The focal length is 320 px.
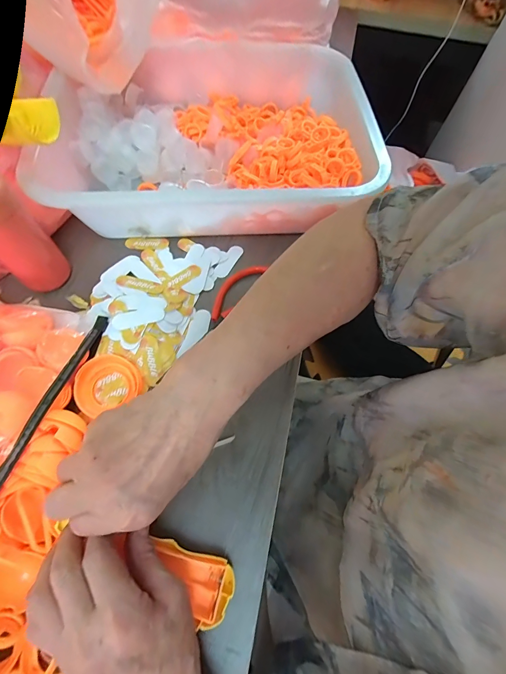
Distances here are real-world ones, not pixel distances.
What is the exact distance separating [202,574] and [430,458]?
187 mm

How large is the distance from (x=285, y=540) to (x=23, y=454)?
241 millimetres

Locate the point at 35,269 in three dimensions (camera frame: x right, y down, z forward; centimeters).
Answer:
(-22.4, -6.9, 32.8)

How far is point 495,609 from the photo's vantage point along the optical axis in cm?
14.3

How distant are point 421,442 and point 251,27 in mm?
528

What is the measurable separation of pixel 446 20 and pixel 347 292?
33.86 inches

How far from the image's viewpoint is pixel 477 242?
0.169 m

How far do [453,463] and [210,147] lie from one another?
457 millimetres

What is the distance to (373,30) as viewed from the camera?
0.709 meters

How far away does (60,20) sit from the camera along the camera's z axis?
1.123 feet

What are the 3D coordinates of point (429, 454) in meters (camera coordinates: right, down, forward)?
(0.110, 0.073, 0.198)

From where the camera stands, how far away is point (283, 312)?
0.219 metres

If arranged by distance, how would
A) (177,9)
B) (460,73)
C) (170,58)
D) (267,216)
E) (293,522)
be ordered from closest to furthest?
1. (293,522)
2. (267,216)
3. (177,9)
4. (170,58)
5. (460,73)

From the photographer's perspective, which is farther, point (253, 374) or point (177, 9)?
point (177, 9)

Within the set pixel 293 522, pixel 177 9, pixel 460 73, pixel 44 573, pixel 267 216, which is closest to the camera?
pixel 44 573

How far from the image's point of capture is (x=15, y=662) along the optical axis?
21.2 centimetres

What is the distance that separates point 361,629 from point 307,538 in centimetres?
9.5

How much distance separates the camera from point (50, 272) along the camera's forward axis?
1.124ft

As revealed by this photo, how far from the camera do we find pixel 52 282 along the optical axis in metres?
0.352

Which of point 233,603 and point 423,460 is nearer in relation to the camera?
point 423,460

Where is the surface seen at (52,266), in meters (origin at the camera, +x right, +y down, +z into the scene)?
(-0.216, -0.076, 0.342)

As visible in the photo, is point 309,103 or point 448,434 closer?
point 448,434

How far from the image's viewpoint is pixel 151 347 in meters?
0.323
